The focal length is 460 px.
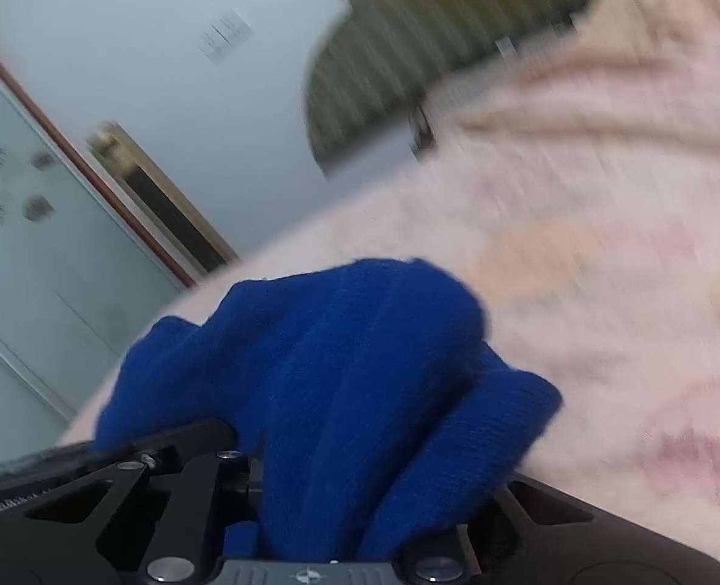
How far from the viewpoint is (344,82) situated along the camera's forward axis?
49.45 inches

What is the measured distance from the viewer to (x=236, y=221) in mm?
1569

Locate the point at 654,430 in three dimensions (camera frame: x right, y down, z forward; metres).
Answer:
(0.104, 0.044, 0.129)

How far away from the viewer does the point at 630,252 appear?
0.198 m

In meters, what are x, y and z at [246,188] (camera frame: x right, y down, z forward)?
(-0.380, -0.360, 1.501)

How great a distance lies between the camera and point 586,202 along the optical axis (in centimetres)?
25.5

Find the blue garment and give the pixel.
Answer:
(343, 361)

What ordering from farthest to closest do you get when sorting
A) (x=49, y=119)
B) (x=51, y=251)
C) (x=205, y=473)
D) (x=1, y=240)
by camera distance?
(x=49, y=119), (x=51, y=251), (x=1, y=240), (x=205, y=473)

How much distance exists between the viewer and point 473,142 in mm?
481

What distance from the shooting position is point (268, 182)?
1.481 meters

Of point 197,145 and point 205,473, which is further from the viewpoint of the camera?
point 197,145

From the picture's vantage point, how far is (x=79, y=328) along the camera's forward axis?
120.5 cm

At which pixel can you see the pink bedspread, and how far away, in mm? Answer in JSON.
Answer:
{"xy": [618, 226], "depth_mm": 218}

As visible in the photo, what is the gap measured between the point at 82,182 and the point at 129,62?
1.622 feet

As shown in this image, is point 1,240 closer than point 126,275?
Yes

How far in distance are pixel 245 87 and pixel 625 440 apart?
4.770 ft

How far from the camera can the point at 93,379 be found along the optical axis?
1.171 metres

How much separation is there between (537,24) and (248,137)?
982 mm

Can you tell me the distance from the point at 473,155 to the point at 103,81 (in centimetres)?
147.0
